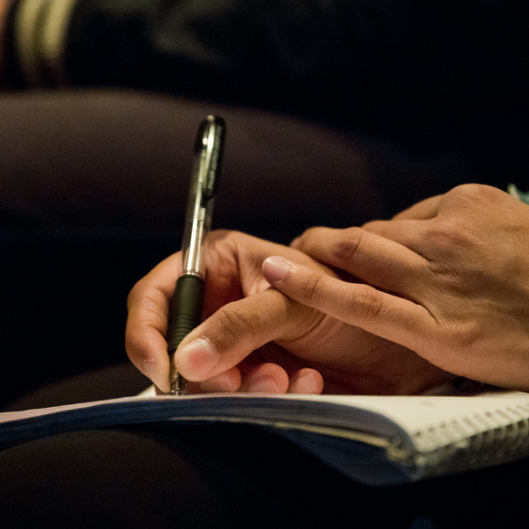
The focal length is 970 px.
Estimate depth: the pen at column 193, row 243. 53.6 cm
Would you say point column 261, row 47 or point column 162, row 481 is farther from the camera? point column 261, row 47
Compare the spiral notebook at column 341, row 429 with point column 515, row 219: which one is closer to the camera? the spiral notebook at column 341, row 429
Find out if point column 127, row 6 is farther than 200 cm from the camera nope
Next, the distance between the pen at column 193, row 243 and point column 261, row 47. 27.9 cm
